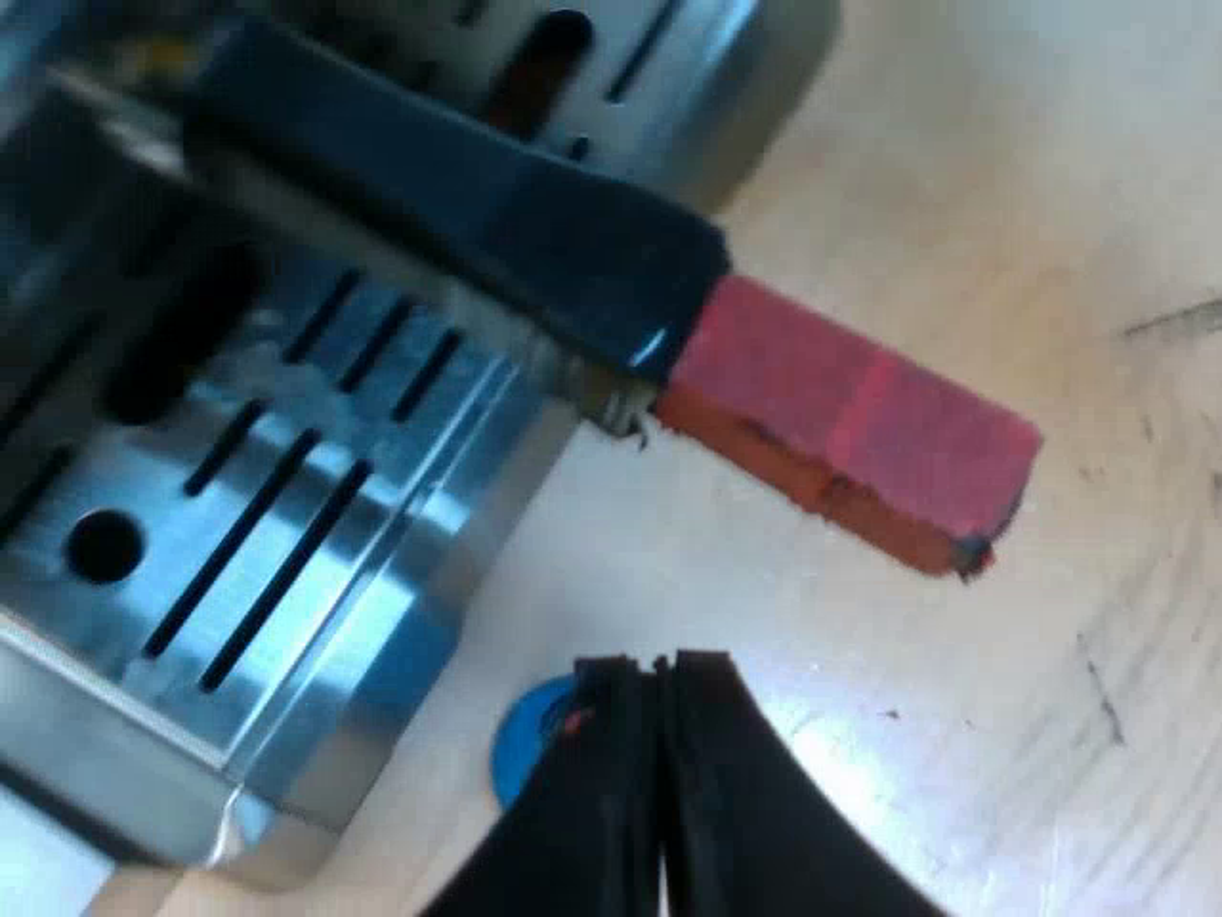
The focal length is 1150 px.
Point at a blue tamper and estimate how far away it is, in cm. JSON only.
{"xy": [526, 738], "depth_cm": 30.7}
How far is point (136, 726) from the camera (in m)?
0.264
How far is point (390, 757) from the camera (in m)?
0.304
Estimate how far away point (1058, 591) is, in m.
0.344
